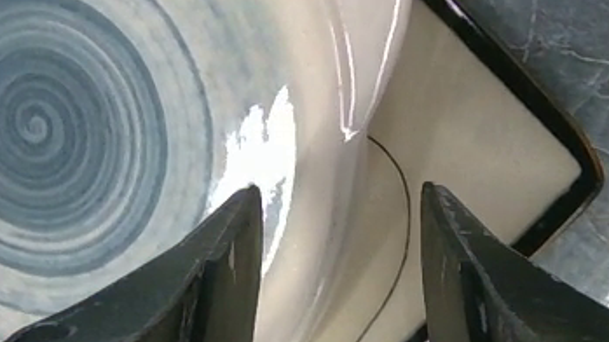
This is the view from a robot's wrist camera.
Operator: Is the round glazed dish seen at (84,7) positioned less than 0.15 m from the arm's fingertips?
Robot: yep
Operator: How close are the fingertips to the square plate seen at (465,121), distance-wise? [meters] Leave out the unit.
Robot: 0.037
